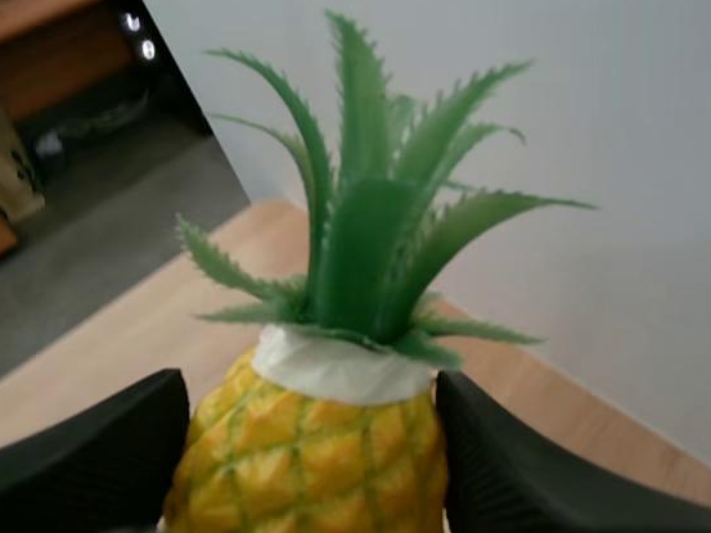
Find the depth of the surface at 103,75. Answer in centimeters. 237.5
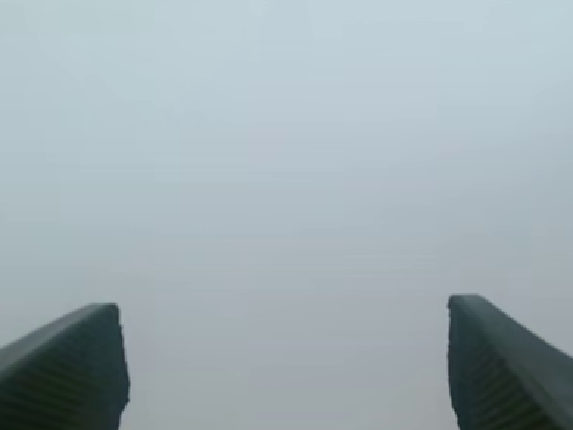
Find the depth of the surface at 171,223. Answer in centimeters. 50.7
